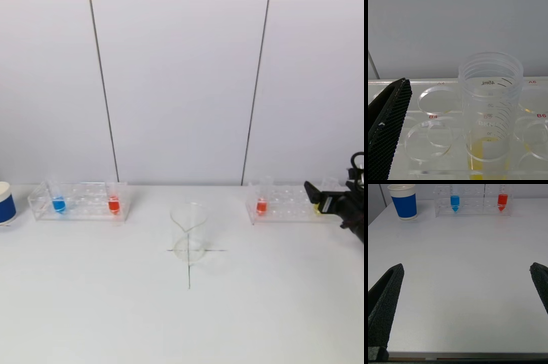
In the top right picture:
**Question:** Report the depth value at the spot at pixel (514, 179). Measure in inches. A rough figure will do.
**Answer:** 7 in

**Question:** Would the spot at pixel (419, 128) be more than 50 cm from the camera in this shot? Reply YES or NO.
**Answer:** NO

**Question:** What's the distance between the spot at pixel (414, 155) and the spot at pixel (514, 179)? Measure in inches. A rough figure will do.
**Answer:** 4 in

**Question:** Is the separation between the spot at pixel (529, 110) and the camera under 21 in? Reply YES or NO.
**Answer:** YES

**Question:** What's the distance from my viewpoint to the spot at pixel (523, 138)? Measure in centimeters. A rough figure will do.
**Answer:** 21 cm

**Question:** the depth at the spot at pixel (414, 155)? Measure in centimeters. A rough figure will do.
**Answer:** 20 cm

